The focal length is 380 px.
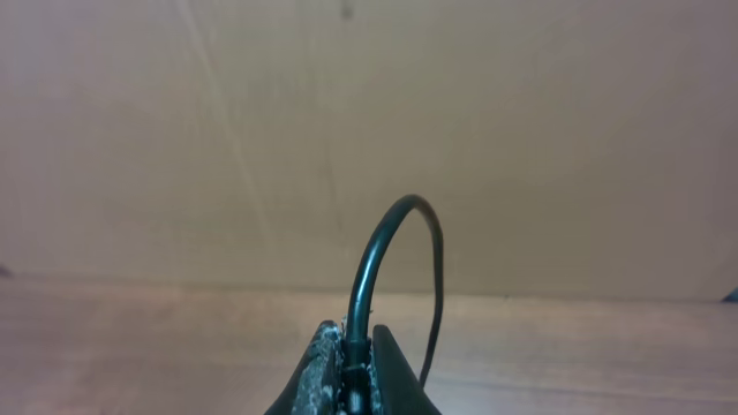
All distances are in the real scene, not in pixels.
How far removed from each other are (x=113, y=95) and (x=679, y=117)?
2.389 ft

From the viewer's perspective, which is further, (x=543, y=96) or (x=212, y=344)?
(x=212, y=344)

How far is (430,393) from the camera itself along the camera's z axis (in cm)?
59.8

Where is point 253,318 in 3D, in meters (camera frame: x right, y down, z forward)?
(-0.222, 0.223, 0.737)

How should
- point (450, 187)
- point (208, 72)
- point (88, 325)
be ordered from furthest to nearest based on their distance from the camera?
point (88, 325) > point (450, 187) > point (208, 72)

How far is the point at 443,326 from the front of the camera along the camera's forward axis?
681mm

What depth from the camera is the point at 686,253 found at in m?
0.58

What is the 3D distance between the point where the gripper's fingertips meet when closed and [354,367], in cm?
1.4

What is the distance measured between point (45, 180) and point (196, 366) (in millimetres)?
422

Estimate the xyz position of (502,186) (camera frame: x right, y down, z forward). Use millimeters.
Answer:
(198, -28, 540)

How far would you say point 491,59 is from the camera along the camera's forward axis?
422 mm

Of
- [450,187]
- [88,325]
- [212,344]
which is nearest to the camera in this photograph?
[450,187]

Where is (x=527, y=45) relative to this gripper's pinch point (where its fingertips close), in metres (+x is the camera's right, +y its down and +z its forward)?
(0.177, -0.210, 0.312)

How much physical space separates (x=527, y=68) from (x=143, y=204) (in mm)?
645

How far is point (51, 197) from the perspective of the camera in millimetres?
677

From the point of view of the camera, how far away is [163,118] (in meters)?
0.53

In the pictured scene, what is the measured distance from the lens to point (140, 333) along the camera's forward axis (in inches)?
29.08

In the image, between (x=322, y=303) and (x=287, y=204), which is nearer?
(x=287, y=204)

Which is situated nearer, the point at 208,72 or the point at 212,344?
the point at 208,72

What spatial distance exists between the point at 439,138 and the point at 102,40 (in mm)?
448

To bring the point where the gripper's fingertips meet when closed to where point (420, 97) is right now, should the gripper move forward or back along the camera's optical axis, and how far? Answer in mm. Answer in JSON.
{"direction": "forward", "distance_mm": 369}

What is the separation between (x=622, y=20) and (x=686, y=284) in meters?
0.50

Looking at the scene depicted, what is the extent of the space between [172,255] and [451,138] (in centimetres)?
59.6

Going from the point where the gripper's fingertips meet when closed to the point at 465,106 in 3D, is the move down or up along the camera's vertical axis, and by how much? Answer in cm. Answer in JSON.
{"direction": "up", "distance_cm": 15.8}

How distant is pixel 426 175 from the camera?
0.55 meters

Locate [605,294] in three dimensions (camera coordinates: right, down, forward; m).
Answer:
(0.437, 0.161, 0.674)

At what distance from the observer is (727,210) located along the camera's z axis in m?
0.52
